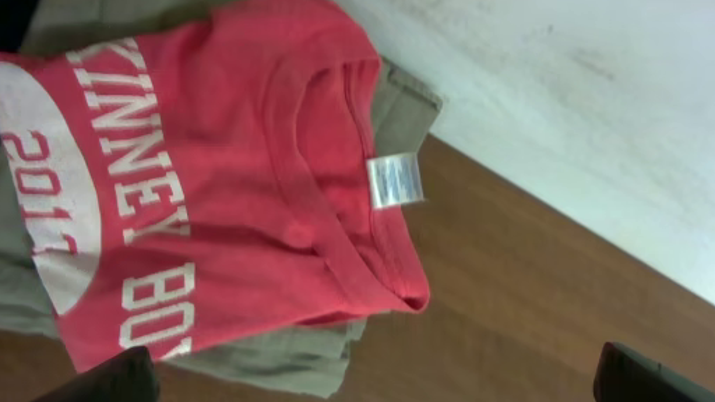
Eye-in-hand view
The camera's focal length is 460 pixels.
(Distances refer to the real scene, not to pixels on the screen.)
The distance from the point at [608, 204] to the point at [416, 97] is 230mm.
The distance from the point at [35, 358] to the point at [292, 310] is 172mm.
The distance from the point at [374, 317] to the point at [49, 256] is 237mm.
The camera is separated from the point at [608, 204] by 439mm.
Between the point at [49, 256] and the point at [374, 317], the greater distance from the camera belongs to the point at [374, 317].
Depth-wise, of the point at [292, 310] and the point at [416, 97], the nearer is the point at [292, 310].
